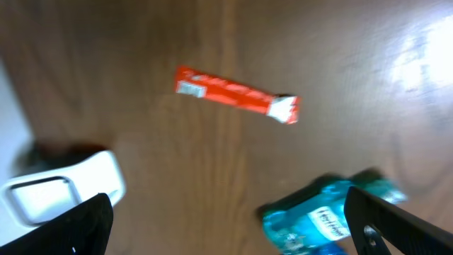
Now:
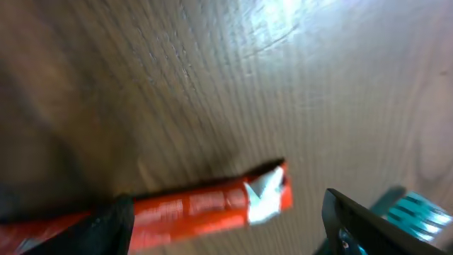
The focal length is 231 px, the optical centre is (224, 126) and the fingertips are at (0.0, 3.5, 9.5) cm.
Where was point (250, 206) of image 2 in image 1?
[272, 104]
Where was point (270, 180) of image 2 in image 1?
[286, 99]
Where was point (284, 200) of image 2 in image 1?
[292, 112]
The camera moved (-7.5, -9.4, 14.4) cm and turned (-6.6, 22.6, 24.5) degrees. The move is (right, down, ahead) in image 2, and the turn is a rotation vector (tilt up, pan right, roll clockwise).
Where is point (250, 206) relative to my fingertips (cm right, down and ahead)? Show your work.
Match in image 1: (272, 104)
Lens distortion: small
Without the rotation = (272, 104) rotated by (6.6, -22.6, -24.5) degrees = (163, 78)
Disparity in y = 78 - 206 = -128 px
Pixels from centre = 78 - 126 = -48 px
Depth = (focal length × move down - pixels from centre × move ahead) / disparity = (231 × (-9.4) - (-48) × 14.4) / (-128) = (-2171.4 - (-691.2)) / (-128) = -1480.2 / (-128) = 11.6 cm
Right of the camera = (x - centre x) × depth / focal length = (250 - 224) × 11.6 / 231 = 1.3 cm
Down from the camera = (y - centre y) × depth / focal length = (206 - 126) × 11.6 / 231 = 4.0 cm
Offset = (right, down, depth) - fingertips = (1.3, 4.0, 11.6) - (0.0, 3.5, 9.5) = (1.3, 0.5, 2.1) cm
Between the fingers? no
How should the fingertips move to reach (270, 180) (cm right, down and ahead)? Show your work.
Match in image 1: (286, 99)
Lens distortion: small
Without the rotation = (286, 99) rotated by (6.6, -22.6, -24.5) degrees = (174, 68)
Disparity in y = 68 - 180 = -112 px
Pixels from centre = 68 - 126 = -58 px
Depth = (focal length × move down - pixels from centre × move ahead) / disparity = (231 × (-9.4) - (-58) × 14.4) / (-112) = (-2171.4 - (-835.2)) / (-112) = -1336.2 / (-112) = 11.9 cm
Right of the camera = (x - centre x) × depth / focal length = (270 - 224) × 11.9 / 231 = 2.4 cm
Down from the camera = (y - centre y) × depth / focal length = (180 - 126) × 11.9 / 231 = 2.8 cm
Offset = (right, down, depth) - fingertips = (2.4, 2.8, 11.9) - (0.0, 3.5, 9.5) = (2.4, -0.7, 2.4) cm
Between the fingers? no
